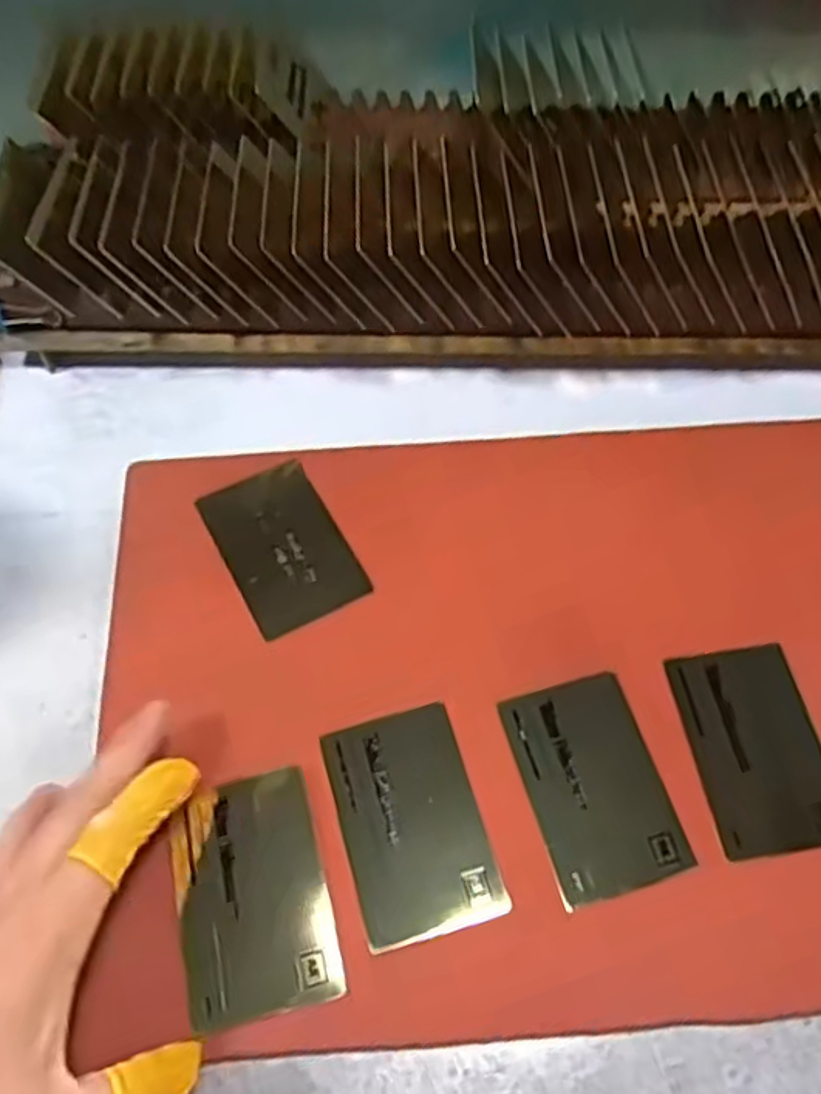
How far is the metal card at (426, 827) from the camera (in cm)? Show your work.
Endpoints: (380, 718), (442, 936)
Real size ≈ 8.8 cm
Size in pixels = √((442 − 380)² + (936 − 718)²) = 227 px
Focal length ≈ 890 px
Distance = focal length × real size ÷ size in pixels = 890 × 8.8 ÷ 227 = 34.5 cm
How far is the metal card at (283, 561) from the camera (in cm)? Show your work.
Endpoints: (247, 476), (321, 617)
Real size ≈ 7.3 cm
Size in pixels = √((321 − 247)² + (617 − 476)²) = 159 px
Distance = focal length × real size ÷ size in pixels = 890 × 7.3 ÷ 159 = 40.9 cm
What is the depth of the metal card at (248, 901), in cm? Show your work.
Endpoints: (220, 786), (273, 1015)
Real size ≈ 8.7 cm
Size in pixels = √((273 − 220)² + (1015 − 786)²) = 235 px
Distance = focal length × real size ÷ size in pixels = 890 × 8.7 ÷ 235 = 32.9 cm
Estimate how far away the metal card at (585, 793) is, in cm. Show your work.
Endpoints: (562, 683), (635, 890)
Real size ≈ 8.7 cm
Size in pixels = √((635 − 562)² + (890 − 683)²) = 219 px
Distance = focal length × real size ÷ size in pixels = 890 × 8.7 ÷ 219 = 35.4 cm
